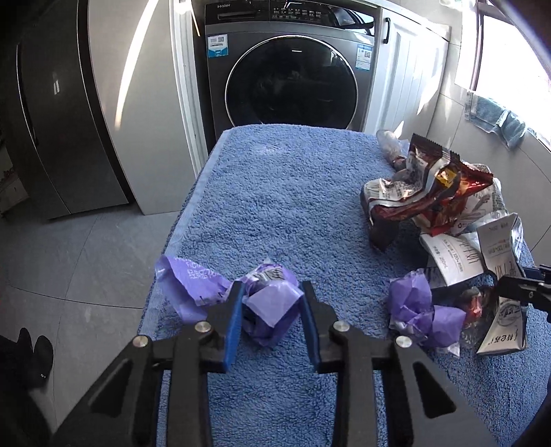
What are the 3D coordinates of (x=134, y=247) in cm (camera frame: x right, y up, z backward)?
(-58.3, -6.8, -75.2)

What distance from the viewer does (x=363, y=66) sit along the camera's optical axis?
21.45 inches

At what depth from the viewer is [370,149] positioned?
30.6 centimetres

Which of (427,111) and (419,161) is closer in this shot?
(419,161)

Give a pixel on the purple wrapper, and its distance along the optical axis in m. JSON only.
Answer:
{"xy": [267, 306], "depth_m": 0.103}

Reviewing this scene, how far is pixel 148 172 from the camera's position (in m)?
0.718

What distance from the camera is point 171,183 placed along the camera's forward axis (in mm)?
776

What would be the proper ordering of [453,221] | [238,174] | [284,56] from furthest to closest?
[284,56] > [238,174] > [453,221]

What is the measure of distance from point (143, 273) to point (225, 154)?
63.2 centimetres

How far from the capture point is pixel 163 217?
86.3 centimetres

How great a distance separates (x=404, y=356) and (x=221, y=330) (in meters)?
0.071

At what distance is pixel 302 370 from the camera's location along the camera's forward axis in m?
0.113

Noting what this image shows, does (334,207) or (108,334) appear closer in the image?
(334,207)

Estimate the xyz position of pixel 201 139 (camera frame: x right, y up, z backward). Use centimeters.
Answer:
(-28.4, 36.9, -75.5)

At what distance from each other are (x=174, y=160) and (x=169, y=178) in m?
0.091

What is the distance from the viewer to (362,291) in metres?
0.151

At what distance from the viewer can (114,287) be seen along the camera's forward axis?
2.061 feet

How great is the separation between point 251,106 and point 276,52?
21.6 cm
